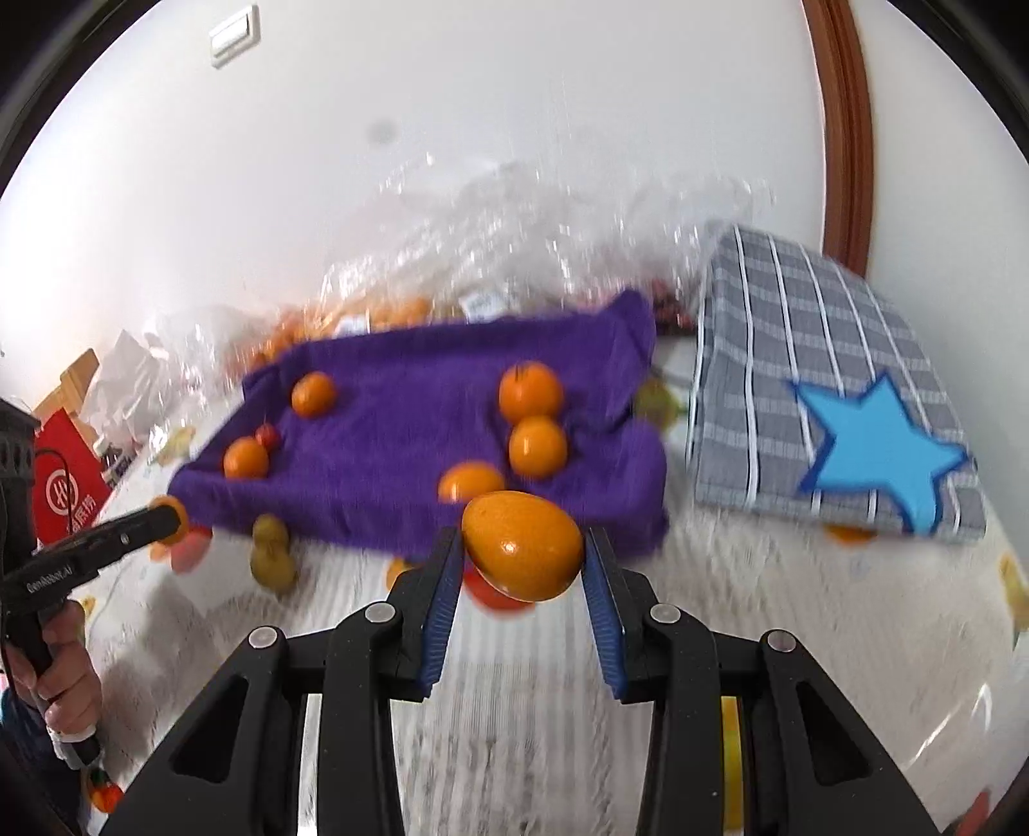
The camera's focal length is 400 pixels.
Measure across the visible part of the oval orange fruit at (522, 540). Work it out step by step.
Real size ≈ 3.3 cm
Opposite edges: (512, 601), (530, 495)
Size in the image = √((530 - 512)² + (601 - 495)²) = 108 px
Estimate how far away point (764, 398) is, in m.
0.233
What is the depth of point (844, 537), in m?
0.164
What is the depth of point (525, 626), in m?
0.168
